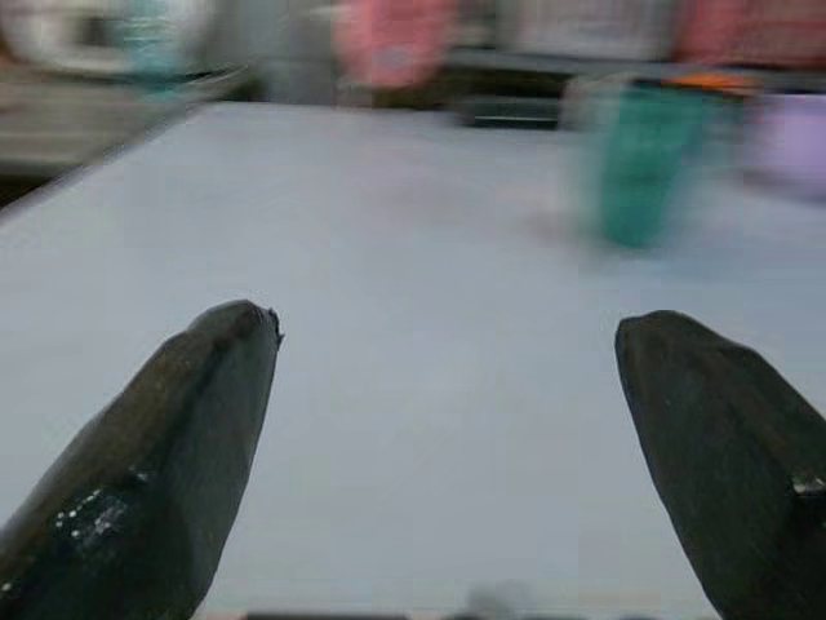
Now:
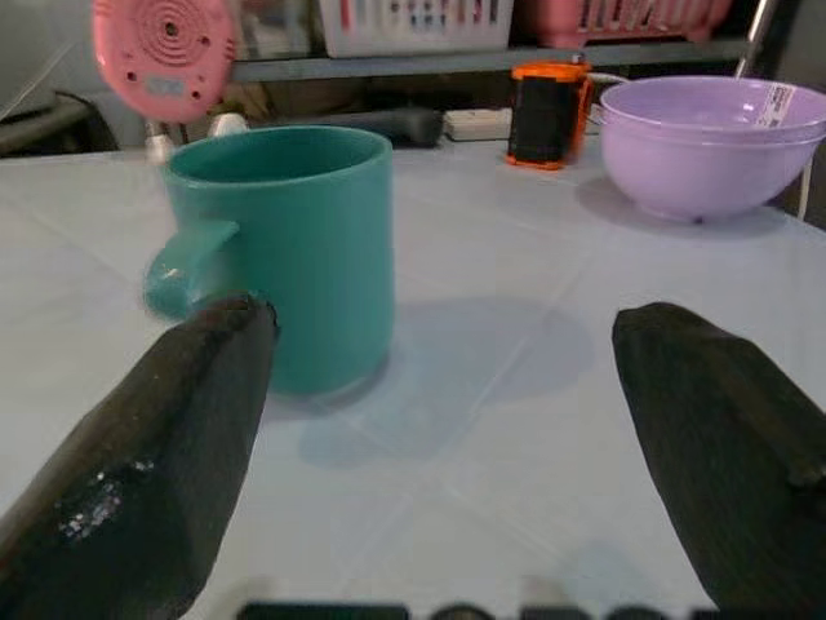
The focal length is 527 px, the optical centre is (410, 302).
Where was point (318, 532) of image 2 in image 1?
[745, 270]
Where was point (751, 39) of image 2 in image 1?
out of view
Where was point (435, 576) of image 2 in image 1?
out of view
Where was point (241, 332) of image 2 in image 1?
on the gripper
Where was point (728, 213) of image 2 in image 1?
out of view
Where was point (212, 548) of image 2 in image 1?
on the gripper
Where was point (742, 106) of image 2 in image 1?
out of view
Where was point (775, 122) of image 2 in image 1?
out of view
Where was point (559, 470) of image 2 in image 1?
out of view
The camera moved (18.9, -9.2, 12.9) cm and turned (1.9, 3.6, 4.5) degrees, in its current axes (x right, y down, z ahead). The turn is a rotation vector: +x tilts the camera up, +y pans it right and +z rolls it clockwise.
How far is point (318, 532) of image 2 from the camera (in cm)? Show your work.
Match in image 1: (745, 270)
Lens distortion: small
Without the rotation = (745, 270) rotated by (-1.9, -3.6, -4.5) degrees = (697, 264)
Parallax in x = 697 − 318 = 379 px
Pixels from centre = 697 − 410 = 287 px
Depth = (focal length × move right − pixels from centre × move ahead) / parallax = (527 × 18.9 − 287 × 12.9) / 379 = (9960.3 − 3702.3) / 379 = 6258 / 379 = 16.5 cm
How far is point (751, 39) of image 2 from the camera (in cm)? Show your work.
Match in image 1: out of view, so can't triangulate
Estimated depth ≈ 63.6 cm
